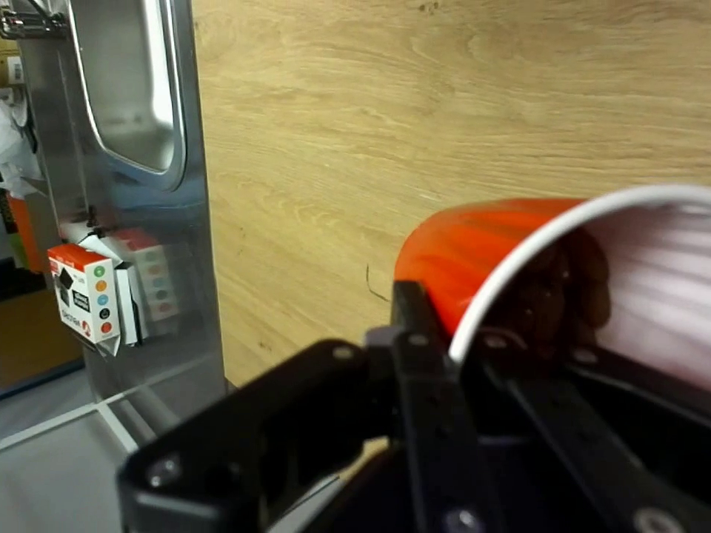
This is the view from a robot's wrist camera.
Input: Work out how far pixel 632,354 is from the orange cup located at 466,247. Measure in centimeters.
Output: 6 cm
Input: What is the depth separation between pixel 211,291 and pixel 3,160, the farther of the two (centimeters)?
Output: 112 cm
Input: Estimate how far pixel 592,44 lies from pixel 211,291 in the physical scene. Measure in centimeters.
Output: 61 cm
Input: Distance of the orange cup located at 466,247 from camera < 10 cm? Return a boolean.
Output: False
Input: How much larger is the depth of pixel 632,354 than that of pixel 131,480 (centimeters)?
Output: 8 cm
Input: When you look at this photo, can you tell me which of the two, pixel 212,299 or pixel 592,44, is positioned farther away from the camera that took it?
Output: Pixel 212,299
